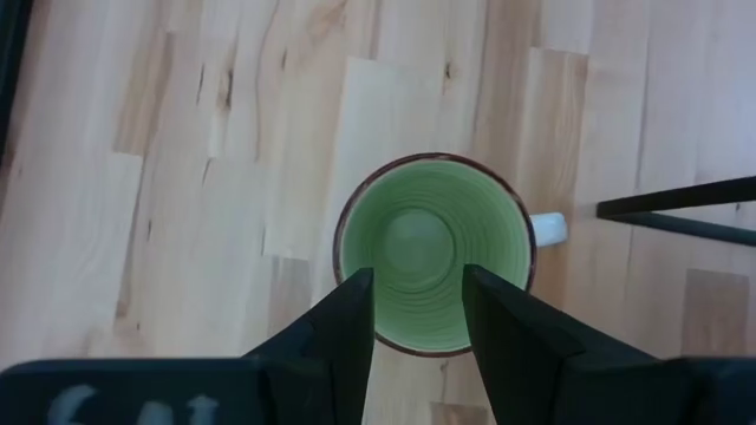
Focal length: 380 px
**Does the end effector need a leftward or rightward shift to align with the green mug?**
Right.

**So is the handle left of the fingers, or right of them?**
Right.

**In gripper-forward terms, how far away is the handle from the tips (inches)?**
3.0 inches.

**Given the gripper's current pointing direction, how far ahead of the fingertips is the green mug (inches)?**
5.4 inches.

